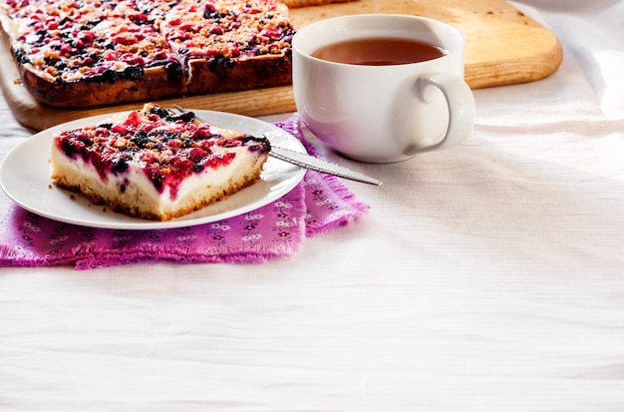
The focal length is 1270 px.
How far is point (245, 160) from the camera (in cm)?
73.1
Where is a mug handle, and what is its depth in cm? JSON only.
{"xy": [455, 107], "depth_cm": 73.8}
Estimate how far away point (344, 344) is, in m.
0.631
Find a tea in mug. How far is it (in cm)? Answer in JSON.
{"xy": [379, 52], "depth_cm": 81.1}
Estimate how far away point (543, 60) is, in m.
0.931
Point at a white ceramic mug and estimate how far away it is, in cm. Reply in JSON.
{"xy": [383, 90], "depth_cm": 75.4}
